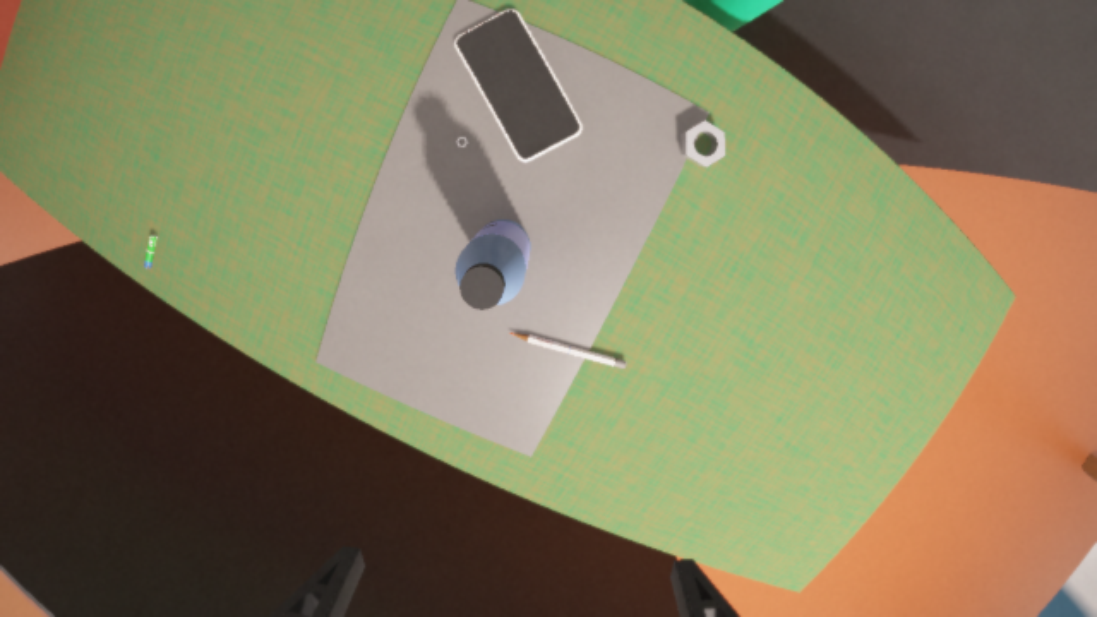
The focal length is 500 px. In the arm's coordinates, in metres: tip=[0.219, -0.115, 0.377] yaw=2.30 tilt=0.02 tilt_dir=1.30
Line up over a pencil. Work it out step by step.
Pencil: at (571, 350)
Where the gripper would land: (539, 269)
Offset right in the picture ≈ 0.034 m
Offset up in the picture ≈ -0.082 m
Picture right, in the arm's axes = (cos(yaw), sin(yaw)) = (cos(2.30), sin(2.30)) = (-0.666, 0.746)
Picture up, in the arm's axes = (-sin(yaw), cos(yaw)) = (-0.746, -0.666)
Move = offset right · picture right + offset up · picture up = 0.034 · (-0.666, 0.746) + (-0.082) · (-0.746, -0.666) = (0.039, 0.080) m
Goal = tip + move = (0.219, -0.115) + (0.039, 0.080) = (0.258, -0.035) m
Distance to move = √(0.039² + 0.080²) = 0.089 m
Lined up before the move (within 0.02 m)? 0.089 ≥ 0.02, so no
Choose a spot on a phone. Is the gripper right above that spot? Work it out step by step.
Phone: at (518, 84)
Where the gripper would land: (539, 269)
Offset right in the picture ≈ -0.020 m
Offset up in the picture ≈ 0.180 m
Picture right, in the arm's axes = (cos(yaw), sin(yaw)) = (cos(2.30), sin(2.30)) = (-0.666, 0.746)
Picture up, in the arm's axes = (-sin(yaw), cos(yaw)) = (-0.746, -0.666)
Move = offset right · picture right + offset up · picture up = -0.020 · (-0.666, 0.746) + 0.180 · (-0.746, -0.666) = (-0.121, -0.135) m
Goal = tip + move = (0.219, -0.115) + (-0.121, -0.135) = (0.098, -0.250) m
Distance to move = √((-0.121)² + (-0.135)²) = 0.181 m
Lined up (within 0.02 m)? 0.181 ≥ 0.02, so no
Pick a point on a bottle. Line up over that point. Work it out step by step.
Bottle: at (497, 256)
Where the gripper would land: (539, 269)
Offset right in the picture ≈ -0.028 m
Offset up in the picture ≈ 0.040 m
Picture right, in the arm's axes = (cos(yaw), sin(yaw)) = (cos(2.30), sin(2.30)) = (-0.666, 0.746)
Picture up, in the arm's axes = (-sin(yaw), cos(yaw)) = (-0.746, -0.666)
Move = offset right · picture right + offset up · picture up = -0.028 · (-0.666, 0.746) + 0.040 · (-0.746, -0.666) = (-0.011, -0.048) m
Goal = tip + move = (0.219, -0.115) + (-0.011, -0.048) = (0.208, -0.163) m
Distance to move = √((-0.011)² + (-0.048)²) = 0.049 m
Lined up before the move (within 0.02 m)? 0.049 ≥ 0.02, so no
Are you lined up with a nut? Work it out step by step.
Nut: at (713, 137)
Where the gripper would land: (539, 269)
Offset right in the picture ≈ 0.167 m
Offset up in the picture ≈ 0.135 m
Picture right, in the arm's axes = (cos(yaw), sin(yaw)) = (cos(2.30), sin(2.30)) = (-0.666, 0.746)
Picture up, in the arm's axes = (-sin(yaw), cos(yaw)) = (-0.746, -0.666)
Move = offset right · picture right + offset up · picture up = 0.167 · (-0.666, 0.746) + 0.135 · (-0.746, -0.666) = (-0.212, 0.035) m
Goal = tip + move = (0.219, -0.115) + (-0.212, 0.035) = (0.007, -0.080) m
Distance to move = √((-0.212)² + 0.035²) = 0.215 m
Lined up (within 0.02 m)? 0.215 ≥ 0.02, so no
